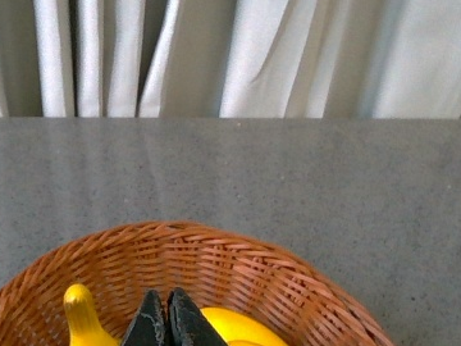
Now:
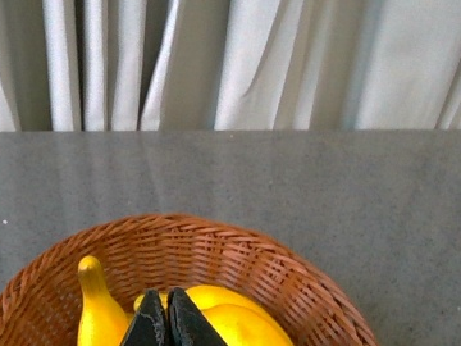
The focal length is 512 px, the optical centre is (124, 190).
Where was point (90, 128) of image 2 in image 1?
[84, 114]
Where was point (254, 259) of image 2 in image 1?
[269, 277]
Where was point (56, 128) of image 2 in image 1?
[47, 113]
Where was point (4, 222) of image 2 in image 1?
out of view
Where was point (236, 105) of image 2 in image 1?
[244, 90]
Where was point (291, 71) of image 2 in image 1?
[306, 53]
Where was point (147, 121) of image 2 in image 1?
[147, 106]
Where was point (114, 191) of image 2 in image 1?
[110, 187]
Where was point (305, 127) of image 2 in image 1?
[319, 115]
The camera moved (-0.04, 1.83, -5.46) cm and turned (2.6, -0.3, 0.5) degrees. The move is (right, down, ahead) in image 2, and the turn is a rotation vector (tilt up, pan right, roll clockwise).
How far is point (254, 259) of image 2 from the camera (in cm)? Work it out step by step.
Match in image 1: (269, 277)
Lens distortion: small
With the camera's turn undone = (269, 277) rotated by (-2.6, 0.3, -0.5) degrees = (274, 300)
Shift in y = 300 - 259 = 41 px
Pixels from centre = 300 - 190 = 110 px
Depth = (focal length × move down - pixels from centre × move ahead) / shift = (512 × 1.83 - 110 × (-5.46)) / 41 = (936.96 - (-600.6)) / 41 = 1537.56 / 41 = 37.5 cm
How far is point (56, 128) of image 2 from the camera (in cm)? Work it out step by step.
Match in image 1: (47, 113)
Lens distortion: small
With the camera's turn undone = (47, 113) rotated by (-2.6, 0.3, -0.5) degrees = (50, 137)
Shift in y = 137 - 128 = 9 px, too small to triangulate
Depth ≈ 68.6 cm
